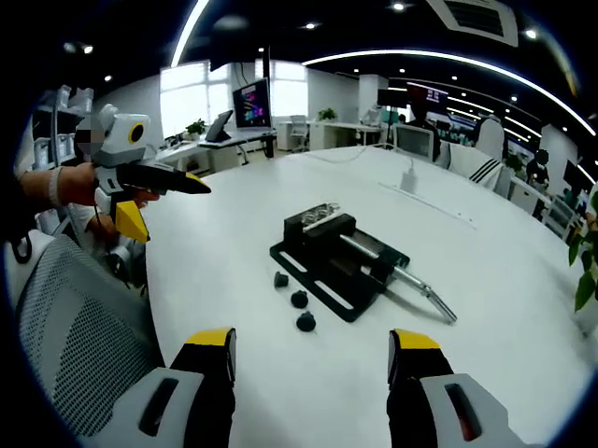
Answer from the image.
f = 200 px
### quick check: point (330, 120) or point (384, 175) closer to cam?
Point (384, 175).

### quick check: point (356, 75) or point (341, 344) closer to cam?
Point (341, 344).

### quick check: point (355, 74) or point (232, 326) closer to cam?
Point (232, 326).

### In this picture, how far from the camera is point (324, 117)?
3.65 m.

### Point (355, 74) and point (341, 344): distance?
6.31 m.

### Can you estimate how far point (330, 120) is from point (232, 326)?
4.37 m.

